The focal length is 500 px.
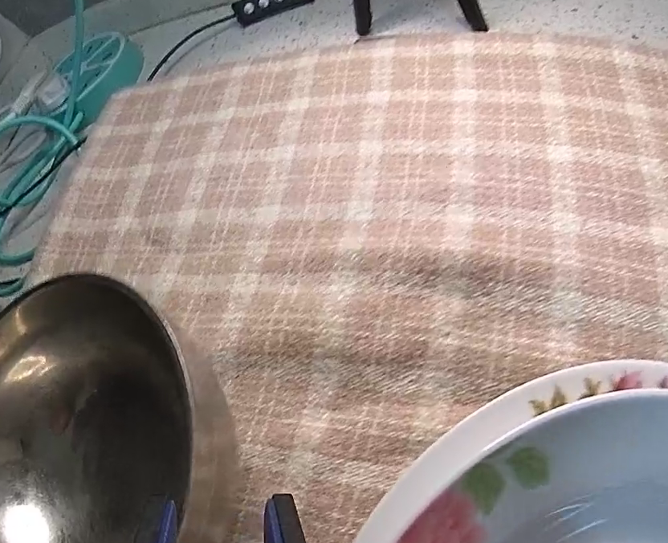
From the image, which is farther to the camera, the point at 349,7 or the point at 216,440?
the point at 349,7

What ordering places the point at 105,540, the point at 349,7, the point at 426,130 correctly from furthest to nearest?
the point at 349,7 → the point at 426,130 → the point at 105,540

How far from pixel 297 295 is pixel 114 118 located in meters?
0.214

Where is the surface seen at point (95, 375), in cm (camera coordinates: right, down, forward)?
(-9.4, 4.0, 17.8)

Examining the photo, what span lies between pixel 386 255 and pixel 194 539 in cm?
13.7

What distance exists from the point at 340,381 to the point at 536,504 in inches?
3.78

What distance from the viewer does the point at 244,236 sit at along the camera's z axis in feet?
0.800

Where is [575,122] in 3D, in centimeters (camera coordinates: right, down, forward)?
(12.4, -8.0, 22.3)

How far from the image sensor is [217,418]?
0.482 feet

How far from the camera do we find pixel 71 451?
0.169 meters

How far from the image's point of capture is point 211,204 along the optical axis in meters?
0.261

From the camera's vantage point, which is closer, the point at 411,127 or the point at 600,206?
the point at 600,206

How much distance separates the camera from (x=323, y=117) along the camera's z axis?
267 mm

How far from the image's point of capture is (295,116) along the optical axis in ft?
0.900

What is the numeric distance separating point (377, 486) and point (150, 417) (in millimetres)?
90

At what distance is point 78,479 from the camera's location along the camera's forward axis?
6.46 inches

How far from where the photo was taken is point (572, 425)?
0.121 meters

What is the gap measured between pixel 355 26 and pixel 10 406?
34.4 centimetres

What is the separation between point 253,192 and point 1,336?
0.143 meters

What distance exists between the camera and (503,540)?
12.1 centimetres

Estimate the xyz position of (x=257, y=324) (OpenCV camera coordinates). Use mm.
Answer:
(-34, 24, 216)

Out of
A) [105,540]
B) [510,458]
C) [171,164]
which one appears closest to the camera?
[510,458]
